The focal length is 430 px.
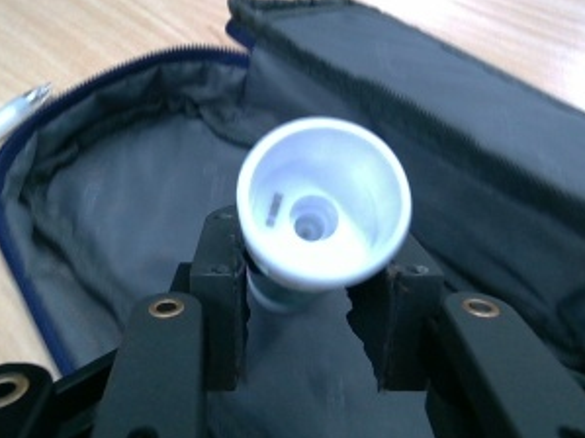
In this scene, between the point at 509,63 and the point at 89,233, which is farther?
the point at 509,63

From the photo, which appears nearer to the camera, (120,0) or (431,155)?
(431,155)

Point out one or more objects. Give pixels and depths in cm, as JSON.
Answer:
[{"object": "open pouch", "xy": [102, 223], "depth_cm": 15.9}]

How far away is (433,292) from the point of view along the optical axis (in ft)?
0.248

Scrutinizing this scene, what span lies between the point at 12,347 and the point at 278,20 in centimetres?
17.1

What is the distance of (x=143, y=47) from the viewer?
0.801 ft

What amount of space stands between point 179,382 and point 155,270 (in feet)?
0.346

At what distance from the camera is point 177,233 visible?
0.536 feet

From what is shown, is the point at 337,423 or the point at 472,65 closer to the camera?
the point at 337,423

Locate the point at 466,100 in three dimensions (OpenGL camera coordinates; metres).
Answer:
(0.066, 0.045, -0.167)

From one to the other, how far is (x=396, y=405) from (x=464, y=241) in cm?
5.9

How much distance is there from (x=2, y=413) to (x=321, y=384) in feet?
0.328

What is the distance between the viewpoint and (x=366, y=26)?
212 millimetres

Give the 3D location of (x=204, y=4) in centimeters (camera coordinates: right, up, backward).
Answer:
(-5.7, 13.8, -26.8)

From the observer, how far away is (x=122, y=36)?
9.87 inches

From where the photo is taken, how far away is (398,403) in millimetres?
134

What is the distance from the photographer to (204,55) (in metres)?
0.182

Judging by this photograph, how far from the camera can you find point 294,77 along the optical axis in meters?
0.173
